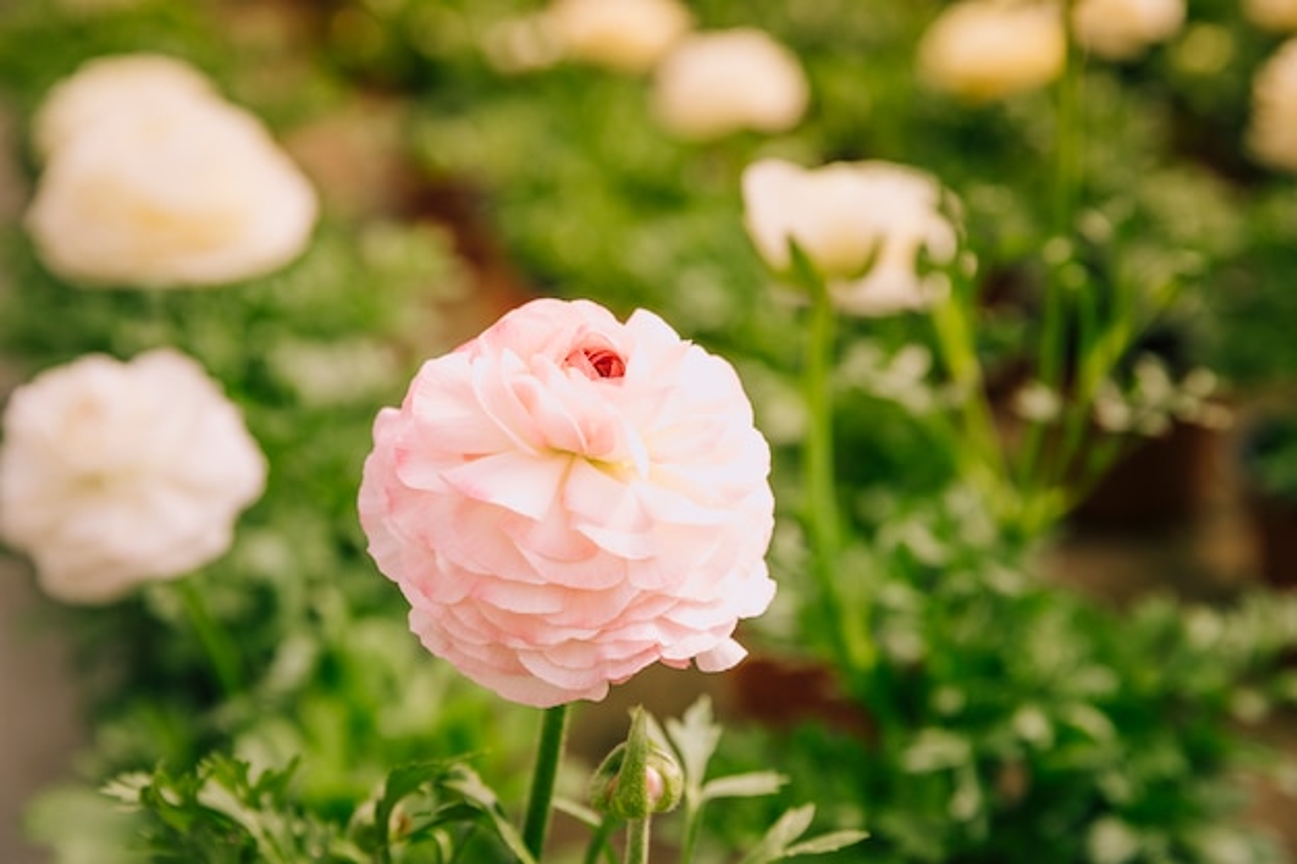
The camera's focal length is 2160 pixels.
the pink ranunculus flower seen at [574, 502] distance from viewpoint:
41.8 centimeters.
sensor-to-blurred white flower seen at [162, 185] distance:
67.3 centimeters.
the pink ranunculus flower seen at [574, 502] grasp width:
7.9 centimeters.
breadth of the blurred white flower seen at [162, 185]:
6.8 centimeters.
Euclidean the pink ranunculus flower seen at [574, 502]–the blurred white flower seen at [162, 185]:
30.3 centimeters.
